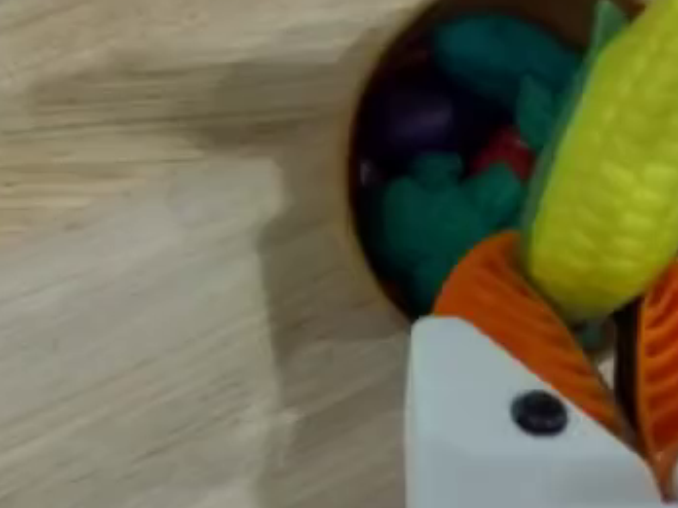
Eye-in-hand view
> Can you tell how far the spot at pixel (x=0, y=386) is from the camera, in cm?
Its depth is about 27.3 cm.
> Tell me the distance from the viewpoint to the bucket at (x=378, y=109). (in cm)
About 26.6 cm from the camera.
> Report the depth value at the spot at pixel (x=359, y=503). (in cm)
It's 29.9 cm away.
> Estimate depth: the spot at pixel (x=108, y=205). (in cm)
Somewhere near 27.7 cm.
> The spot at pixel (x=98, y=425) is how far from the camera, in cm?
I'd say 27.9 cm.
